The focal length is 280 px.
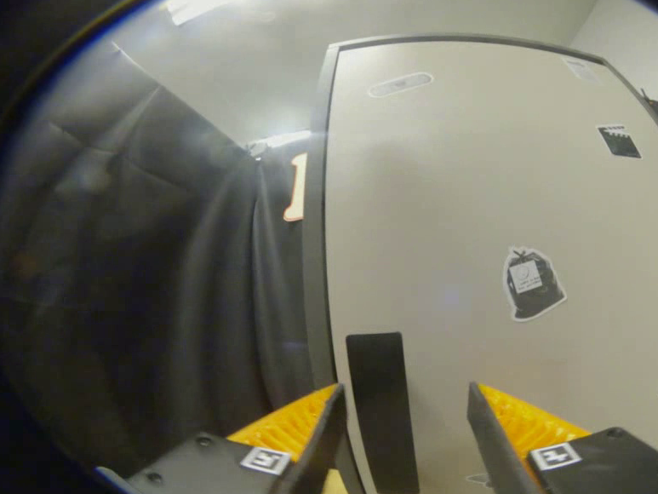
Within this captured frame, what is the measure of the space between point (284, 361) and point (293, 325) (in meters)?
0.13

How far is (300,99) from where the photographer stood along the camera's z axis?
5.573 feet

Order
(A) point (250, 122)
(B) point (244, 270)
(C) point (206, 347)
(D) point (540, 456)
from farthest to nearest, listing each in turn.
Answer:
(A) point (250, 122) → (B) point (244, 270) → (C) point (206, 347) → (D) point (540, 456)

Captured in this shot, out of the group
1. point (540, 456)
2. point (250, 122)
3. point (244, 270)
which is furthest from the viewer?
point (250, 122)

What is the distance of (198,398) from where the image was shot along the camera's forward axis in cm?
59.7

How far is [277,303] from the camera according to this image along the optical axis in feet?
2.73

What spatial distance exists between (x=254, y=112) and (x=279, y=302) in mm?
1643

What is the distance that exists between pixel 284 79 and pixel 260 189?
1.14 m

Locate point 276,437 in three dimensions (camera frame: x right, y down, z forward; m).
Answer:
(-0.026, 0.076, 0.078)

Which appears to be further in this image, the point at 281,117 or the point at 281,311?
the point at 281,117

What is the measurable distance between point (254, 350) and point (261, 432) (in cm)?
80.9

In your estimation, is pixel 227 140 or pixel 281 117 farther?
pixel 281 117

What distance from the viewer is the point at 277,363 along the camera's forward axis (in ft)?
2.57

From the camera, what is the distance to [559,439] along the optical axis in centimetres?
4.6

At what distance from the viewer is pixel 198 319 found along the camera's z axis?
2.323ft

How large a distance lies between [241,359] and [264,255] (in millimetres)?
381

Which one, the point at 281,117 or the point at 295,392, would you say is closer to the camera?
the point at 295,392

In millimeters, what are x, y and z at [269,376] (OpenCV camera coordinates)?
(-215, 447, 784)

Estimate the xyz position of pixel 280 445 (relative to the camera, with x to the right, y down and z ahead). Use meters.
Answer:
(-0.024, 0.075, 0.072)

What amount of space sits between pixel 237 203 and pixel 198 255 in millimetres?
257

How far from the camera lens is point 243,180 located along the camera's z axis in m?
0.97

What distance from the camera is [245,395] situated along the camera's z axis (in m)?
0.72

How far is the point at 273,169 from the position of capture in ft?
3.34
